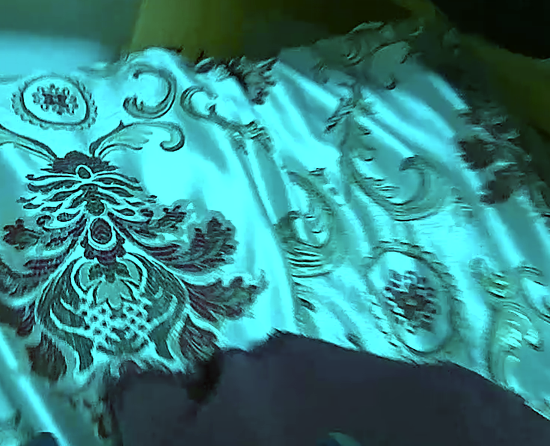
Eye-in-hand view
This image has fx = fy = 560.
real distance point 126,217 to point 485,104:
33.5 centimeters
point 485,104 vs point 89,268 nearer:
point 89,268
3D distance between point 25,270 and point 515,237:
33.1 centimeters
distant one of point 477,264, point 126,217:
point 477,264
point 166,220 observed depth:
30.7 centimeters
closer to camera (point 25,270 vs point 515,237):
point 25,270
